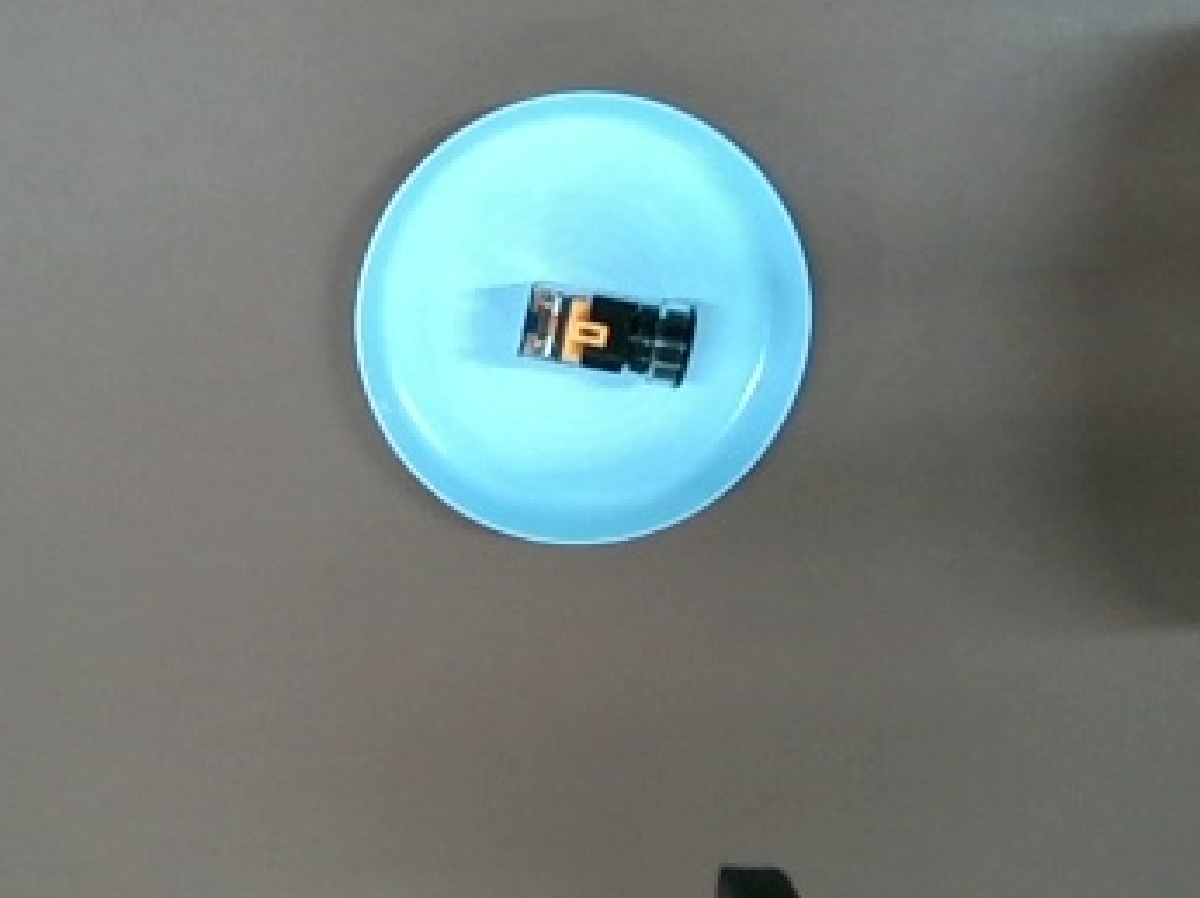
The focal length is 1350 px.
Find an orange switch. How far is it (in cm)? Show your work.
Location: (608, 331)
Edges: (523, 317), (687, 347)
Size in the image = √((687 - 523)² + (347 - 317)²) = 167 px
True size ≈ 6.5 cm
Distance = focal length · true size / size in the image = 1350 · 6.5 / 167 = 52.5 cm
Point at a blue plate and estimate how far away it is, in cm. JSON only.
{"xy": [463, 455], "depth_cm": 57.5}
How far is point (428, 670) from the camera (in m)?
0.599
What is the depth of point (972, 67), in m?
0.547
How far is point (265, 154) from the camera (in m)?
0.556
